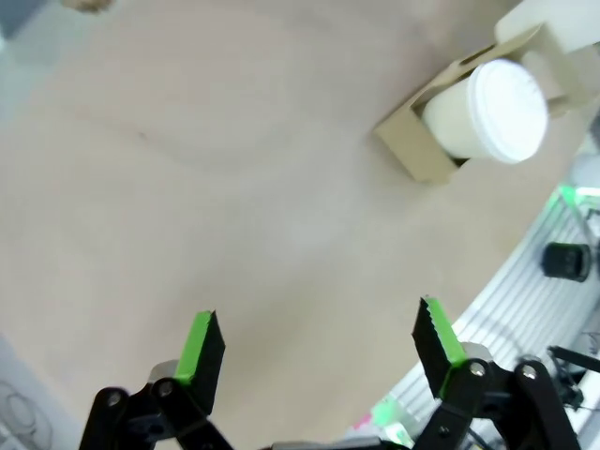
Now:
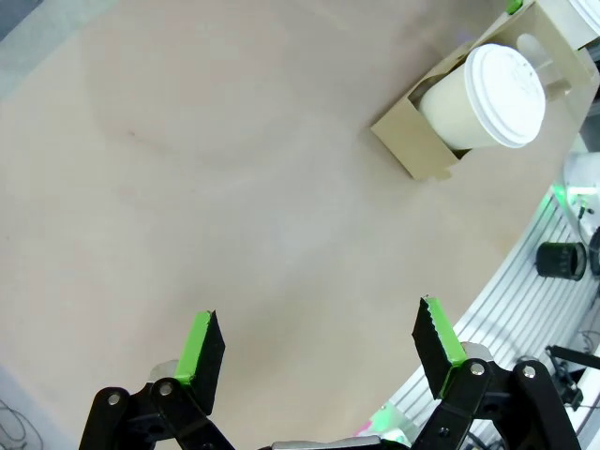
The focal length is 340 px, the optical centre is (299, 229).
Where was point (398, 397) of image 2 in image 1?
[400, 391]
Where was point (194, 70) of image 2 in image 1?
[203, 75]
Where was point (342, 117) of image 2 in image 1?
[347, 121]
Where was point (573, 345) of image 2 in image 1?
[577, 345]
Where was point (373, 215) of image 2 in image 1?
[376, 217]
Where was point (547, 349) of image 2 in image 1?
[549, 349]
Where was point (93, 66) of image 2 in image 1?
[104, 71]
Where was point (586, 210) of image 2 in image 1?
[594, 211]
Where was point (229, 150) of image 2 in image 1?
[236, 154]
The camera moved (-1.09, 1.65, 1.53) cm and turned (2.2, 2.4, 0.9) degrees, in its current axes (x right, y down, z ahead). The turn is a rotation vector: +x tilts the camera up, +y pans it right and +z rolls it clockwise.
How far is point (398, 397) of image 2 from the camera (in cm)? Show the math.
Match in image 1: (400, 391)
Lens distortion: too large to triangulate
Depth: about 54.2 cm
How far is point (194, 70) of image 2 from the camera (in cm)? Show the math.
Match in image 1: (203, 75)
Lens distortion: too large to triangulate
Depth: about 34.2 cm
